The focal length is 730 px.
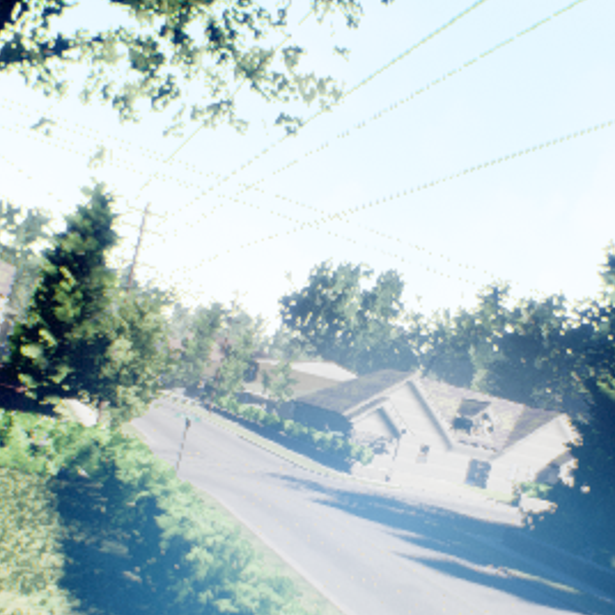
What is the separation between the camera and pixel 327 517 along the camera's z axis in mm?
26458

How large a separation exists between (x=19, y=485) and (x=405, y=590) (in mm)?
11008

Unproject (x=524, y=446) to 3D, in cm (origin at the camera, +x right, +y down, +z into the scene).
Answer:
(1860, 1208, 6007)

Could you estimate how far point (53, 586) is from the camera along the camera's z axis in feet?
41.9

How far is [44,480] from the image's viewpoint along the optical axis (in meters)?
21.5

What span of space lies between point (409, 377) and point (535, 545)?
29.1m

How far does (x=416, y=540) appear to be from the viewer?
2580 cm

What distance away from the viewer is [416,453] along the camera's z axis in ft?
185

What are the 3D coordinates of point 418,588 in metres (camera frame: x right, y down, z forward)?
(2.97, 7.50, 18.28)

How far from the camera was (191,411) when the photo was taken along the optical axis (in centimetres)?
7027

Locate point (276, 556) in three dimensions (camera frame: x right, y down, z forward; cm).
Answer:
(-76, 646, 1813)

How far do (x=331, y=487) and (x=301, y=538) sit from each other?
14.3 metres

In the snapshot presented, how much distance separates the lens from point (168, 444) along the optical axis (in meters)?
39.0

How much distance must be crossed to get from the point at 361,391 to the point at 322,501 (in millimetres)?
27463

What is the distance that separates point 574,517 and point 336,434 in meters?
17.6

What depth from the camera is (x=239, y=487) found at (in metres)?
29.0

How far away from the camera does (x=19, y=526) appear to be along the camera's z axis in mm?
16266
